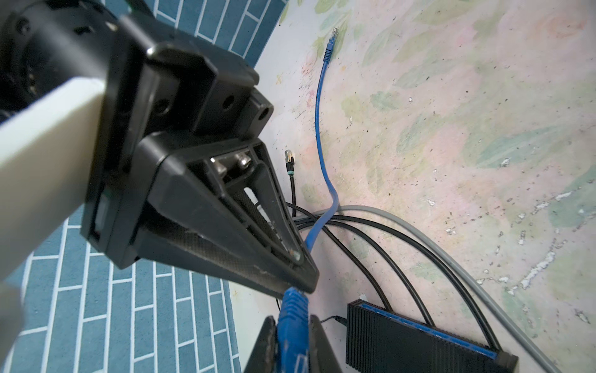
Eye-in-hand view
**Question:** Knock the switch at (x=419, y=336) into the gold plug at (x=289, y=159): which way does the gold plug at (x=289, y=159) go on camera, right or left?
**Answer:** left

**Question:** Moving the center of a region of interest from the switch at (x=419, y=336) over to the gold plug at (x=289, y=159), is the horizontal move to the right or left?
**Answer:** left

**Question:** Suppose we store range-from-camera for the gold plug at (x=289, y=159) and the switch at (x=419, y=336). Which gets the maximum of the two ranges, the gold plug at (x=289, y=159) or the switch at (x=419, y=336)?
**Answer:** the gold plug

